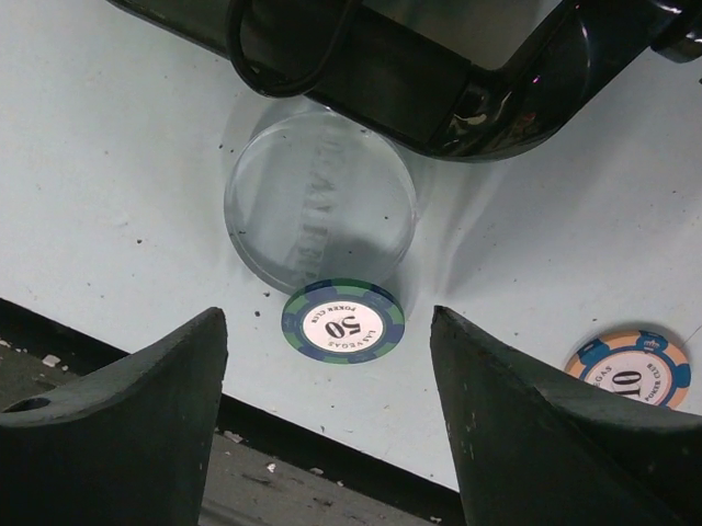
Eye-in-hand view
depth at the spot at [93, 118] = 14 centimeters
depth at the spot at [208, 70] = 13 centimeters
depth at the spot at [697, 112] = 13 centimeters
